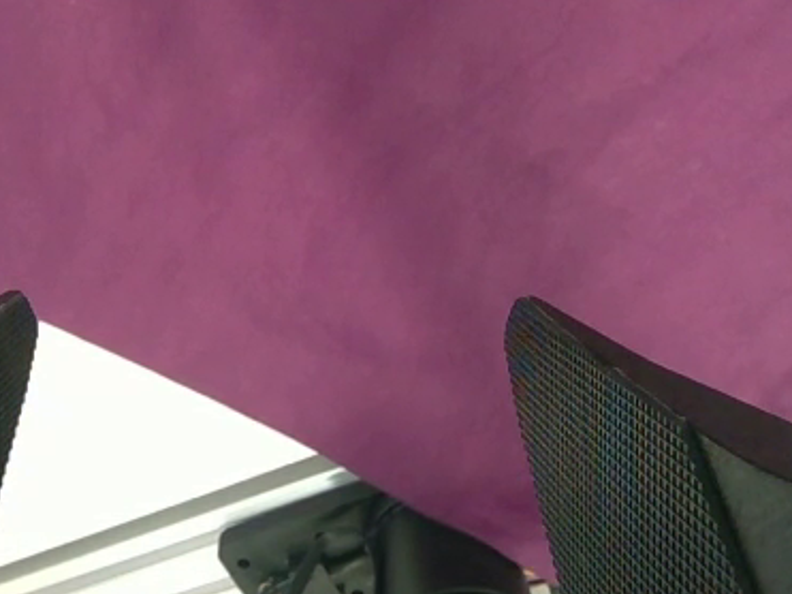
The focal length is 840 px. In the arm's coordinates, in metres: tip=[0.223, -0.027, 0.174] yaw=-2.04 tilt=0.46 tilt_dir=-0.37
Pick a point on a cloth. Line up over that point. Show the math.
Cloth: at (282, 24)
Spot straight below the gripper: (294, 70)
Error right in the image: about -0.004 m
Error up in the image: about 0.017 m
Image right, in the arm's axes = (cos(yaw), sin(yaw)) = (cos(-2.04), sin(-2.04)) = (-0.452, -0.892)
Image up, in the arm's axes = (-sin(yaw), cos(yaw)) = (0.892, -0.452)
Move = error right * image right + error up * image up = -0.004 * (-0.452, -0.892) + 0.017 * (0.892, -0.452) = (0.017, -0.004) m
Target = tip + move = (0.223, -0.027) + (0.017, -0.004) = (0.240, -0.031) m
Length of the move = sqrt(0.017^2 + (-0.004)^2) = 0.017 m
Already lined up (within 0.02 m)? 0.017 < 0.02, so yes
